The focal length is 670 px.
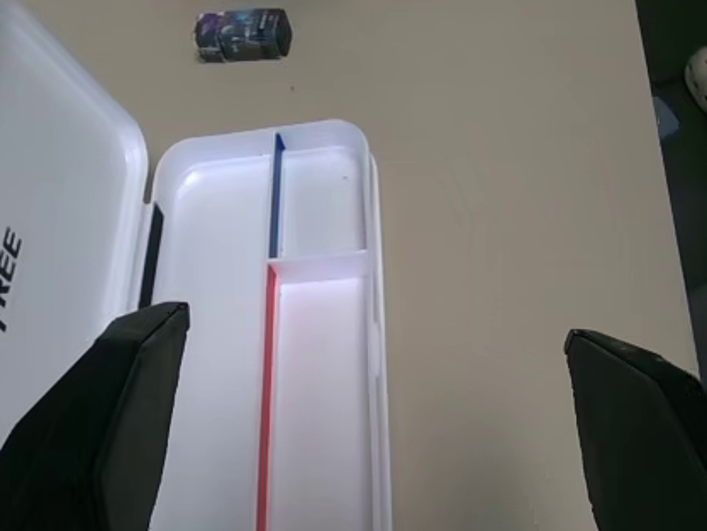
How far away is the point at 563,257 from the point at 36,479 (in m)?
0.193

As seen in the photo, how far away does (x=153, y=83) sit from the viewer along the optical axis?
315 mm

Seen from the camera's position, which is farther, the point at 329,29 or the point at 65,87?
the point at 329,29

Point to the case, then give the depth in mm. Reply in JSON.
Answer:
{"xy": [205, 418], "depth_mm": 218}

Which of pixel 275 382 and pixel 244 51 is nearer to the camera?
pixel 275 382

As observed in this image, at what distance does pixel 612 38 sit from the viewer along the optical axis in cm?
27.9

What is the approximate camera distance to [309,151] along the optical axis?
0.269 metres

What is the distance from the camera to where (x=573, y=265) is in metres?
0.229

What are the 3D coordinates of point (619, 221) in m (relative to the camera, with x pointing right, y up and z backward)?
(0.091, 0.015, -0.235)

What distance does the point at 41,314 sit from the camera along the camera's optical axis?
203 millimetres

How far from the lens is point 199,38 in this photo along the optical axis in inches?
12.14

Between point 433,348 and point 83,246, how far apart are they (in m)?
0.124

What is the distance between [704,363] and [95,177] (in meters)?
0.367

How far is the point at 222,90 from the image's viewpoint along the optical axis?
1.002 ft

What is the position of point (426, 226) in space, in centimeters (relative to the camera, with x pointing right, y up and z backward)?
(2.6, 1.4, -24.9)

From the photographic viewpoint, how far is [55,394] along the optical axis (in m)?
0.087

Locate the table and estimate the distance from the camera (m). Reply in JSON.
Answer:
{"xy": [502, 162], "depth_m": 0.257}

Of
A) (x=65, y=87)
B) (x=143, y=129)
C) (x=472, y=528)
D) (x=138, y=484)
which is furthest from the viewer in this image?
(x=143, y=129)

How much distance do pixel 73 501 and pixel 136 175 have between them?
0.201m
